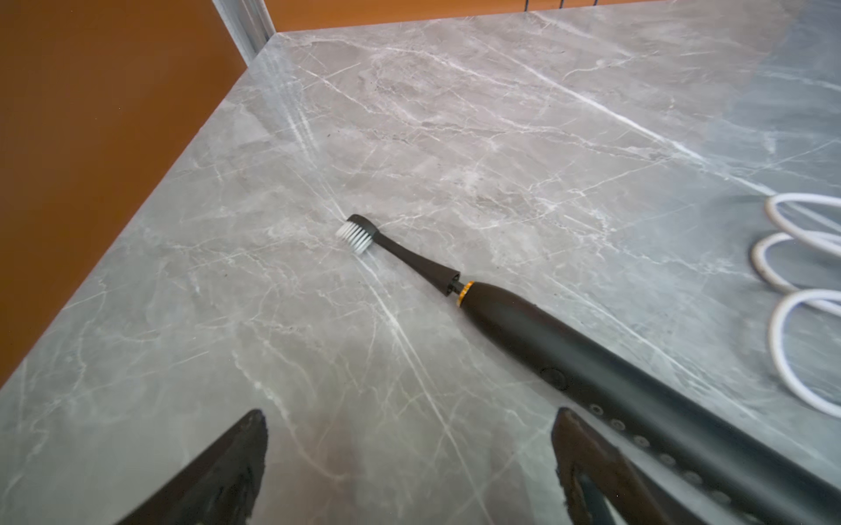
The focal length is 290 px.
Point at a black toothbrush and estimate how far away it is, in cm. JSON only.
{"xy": [749, 478], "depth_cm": 9.1}
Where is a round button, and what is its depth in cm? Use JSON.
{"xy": [553, 376], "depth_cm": 11.5}
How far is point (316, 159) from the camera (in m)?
0.23
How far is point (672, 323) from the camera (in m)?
0.14
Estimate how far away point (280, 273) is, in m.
0.18
